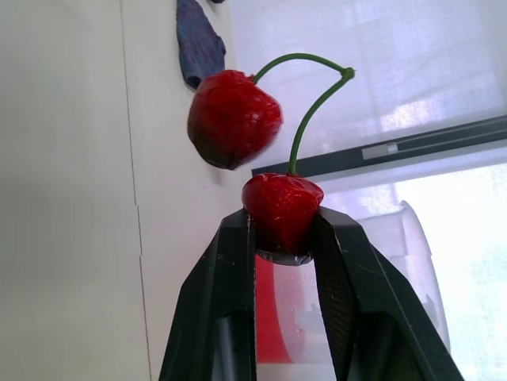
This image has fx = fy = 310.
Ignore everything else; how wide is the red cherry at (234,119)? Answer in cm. 2.6 cm
